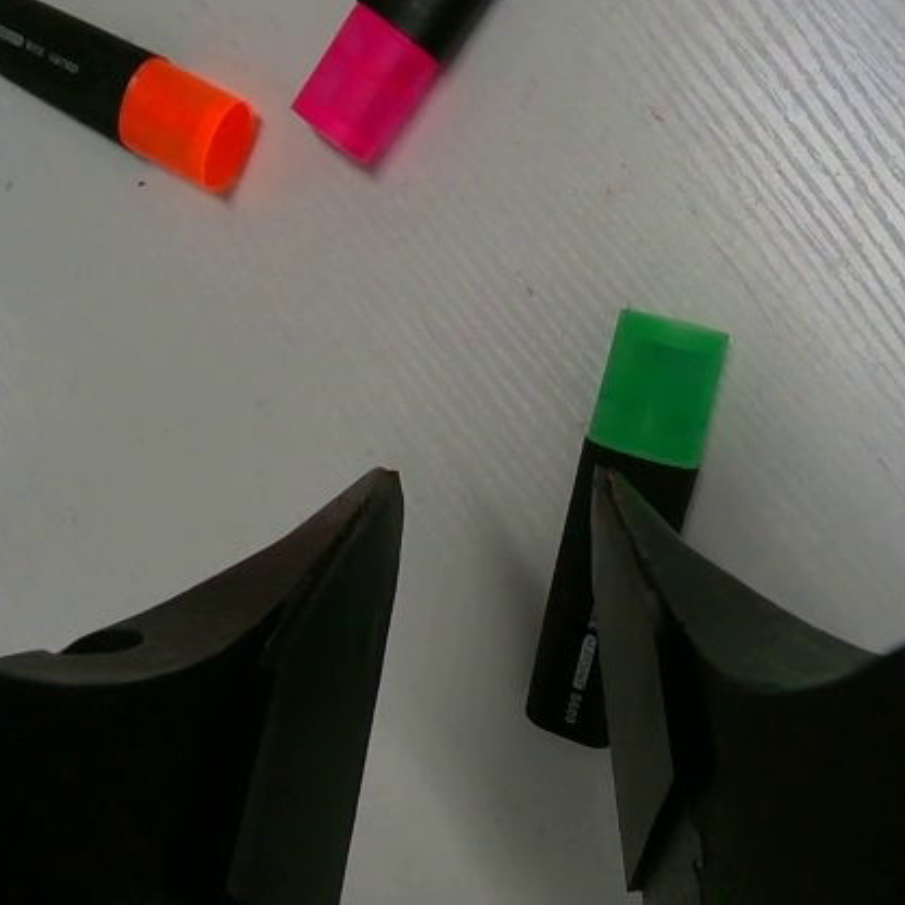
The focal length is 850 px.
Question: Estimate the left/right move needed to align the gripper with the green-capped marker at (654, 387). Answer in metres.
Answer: right: 0.034 metres

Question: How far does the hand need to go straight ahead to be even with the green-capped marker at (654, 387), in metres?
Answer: 0.044 metres

